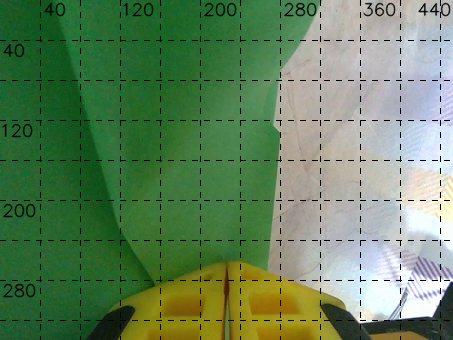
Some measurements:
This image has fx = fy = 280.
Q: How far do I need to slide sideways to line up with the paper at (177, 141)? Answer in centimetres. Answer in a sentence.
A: In the left-right direction, the paper at (177, 141) is displaced from the claw by 1.1 centimetres to the left.
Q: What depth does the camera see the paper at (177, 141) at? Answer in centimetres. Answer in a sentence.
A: The distance between the lens and the paper at (177, 141) is 6.4 centimetres.
